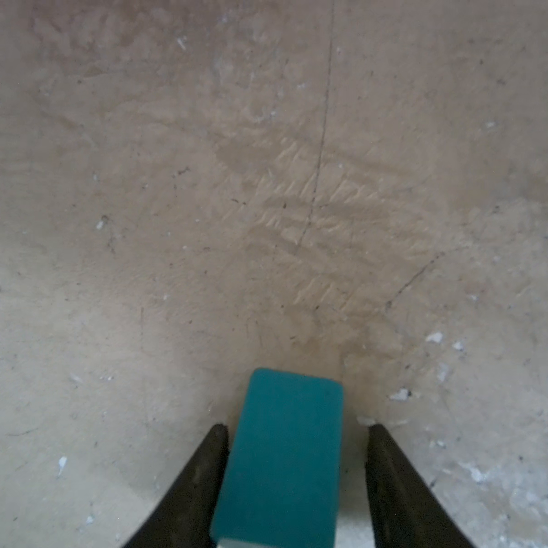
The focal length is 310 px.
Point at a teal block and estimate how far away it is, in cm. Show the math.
Pixel: (271, 442)
Opposite edges: (229, 455), (338, 465)
Size in pixels = √((338 - 229)² + (465 - 455)²) = 109 px
True size ≈ 2.9 cm
Depth = focal length · true size / size in pixels = 310 · 2.9 / 109 = 8.2 cm
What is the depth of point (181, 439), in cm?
10.2
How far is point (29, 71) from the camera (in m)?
0.105
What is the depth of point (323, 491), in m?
0.076
